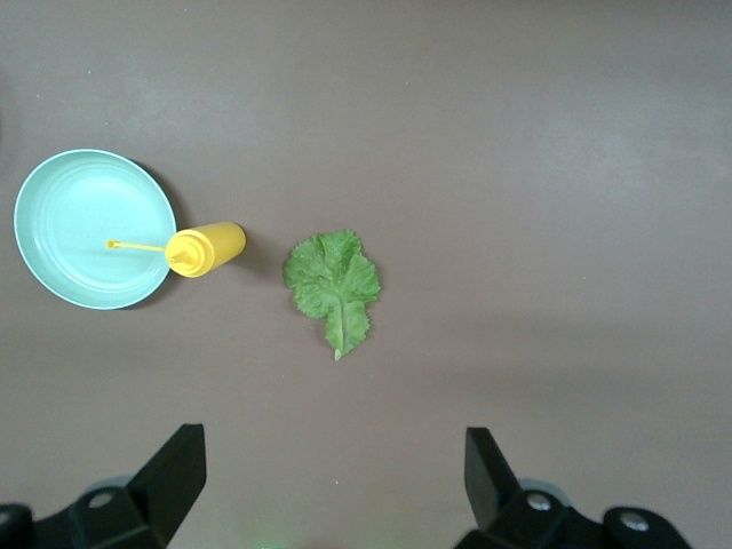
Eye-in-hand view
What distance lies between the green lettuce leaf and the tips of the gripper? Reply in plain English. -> Estimated at 41 cm.
